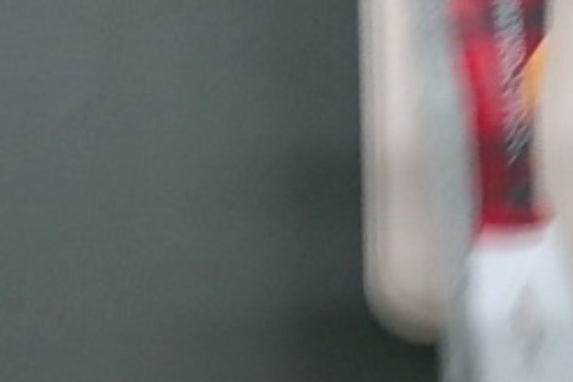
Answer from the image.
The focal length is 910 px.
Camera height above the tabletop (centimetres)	43.9
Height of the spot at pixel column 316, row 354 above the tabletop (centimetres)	0.0
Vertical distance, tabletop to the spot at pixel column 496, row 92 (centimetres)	4.4
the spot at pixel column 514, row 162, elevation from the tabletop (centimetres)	5.0
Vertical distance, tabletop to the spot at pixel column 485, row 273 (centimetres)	7.2
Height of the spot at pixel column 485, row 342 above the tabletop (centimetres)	8.5
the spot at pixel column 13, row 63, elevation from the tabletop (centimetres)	0.0
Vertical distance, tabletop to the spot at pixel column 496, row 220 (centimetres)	5.2
